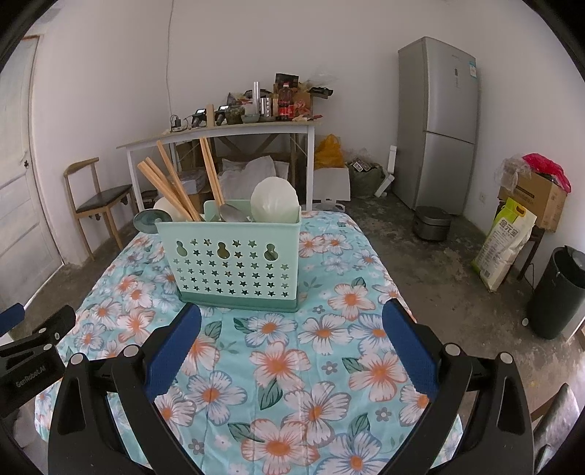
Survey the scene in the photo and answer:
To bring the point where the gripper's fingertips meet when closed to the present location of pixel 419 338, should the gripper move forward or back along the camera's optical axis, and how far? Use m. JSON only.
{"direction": "back", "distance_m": 0.057}

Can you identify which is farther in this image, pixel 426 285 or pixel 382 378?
pixel 426 285

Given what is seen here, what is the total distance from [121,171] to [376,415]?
2236 millimetres

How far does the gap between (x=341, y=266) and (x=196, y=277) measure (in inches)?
9.35

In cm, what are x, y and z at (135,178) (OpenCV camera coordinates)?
(-98.9, -40.3, 115.5)

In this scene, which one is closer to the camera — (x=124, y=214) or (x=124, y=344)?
(x=124, y=344)

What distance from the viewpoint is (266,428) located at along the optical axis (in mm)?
166

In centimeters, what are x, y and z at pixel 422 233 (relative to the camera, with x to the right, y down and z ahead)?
(93.5, -5.7, 139.2)

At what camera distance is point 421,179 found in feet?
5.341

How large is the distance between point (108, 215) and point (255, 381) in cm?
141.3

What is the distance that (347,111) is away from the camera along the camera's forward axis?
6.277 feet

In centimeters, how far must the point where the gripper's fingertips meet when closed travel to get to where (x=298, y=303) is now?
20.2

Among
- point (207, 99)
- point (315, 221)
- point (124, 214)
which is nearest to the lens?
point (315, 221)

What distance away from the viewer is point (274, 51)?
1.650 metres

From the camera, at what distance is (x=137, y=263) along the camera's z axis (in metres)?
0.380

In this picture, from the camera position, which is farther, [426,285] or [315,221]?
[426,285]

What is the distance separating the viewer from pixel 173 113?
80.36 inches

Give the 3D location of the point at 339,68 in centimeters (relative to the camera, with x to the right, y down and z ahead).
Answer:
(49.2, -170.9, 169.1)

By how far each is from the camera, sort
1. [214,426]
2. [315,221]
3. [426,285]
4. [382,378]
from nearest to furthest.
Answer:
[214,426] → [382,378] → [315,221] → [426,285]

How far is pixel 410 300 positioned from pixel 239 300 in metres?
0.960

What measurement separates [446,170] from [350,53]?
1.464 metres

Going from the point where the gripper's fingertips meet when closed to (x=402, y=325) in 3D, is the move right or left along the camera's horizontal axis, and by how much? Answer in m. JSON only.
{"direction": "right", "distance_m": 0.049}

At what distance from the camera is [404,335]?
0.083m

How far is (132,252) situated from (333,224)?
1.539 ft

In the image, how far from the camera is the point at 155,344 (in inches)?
2.72

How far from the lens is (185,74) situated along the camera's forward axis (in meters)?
1.799

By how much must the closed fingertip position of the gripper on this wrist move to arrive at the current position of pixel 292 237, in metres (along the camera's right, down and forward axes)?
(0.002, -0.041, 0.121)
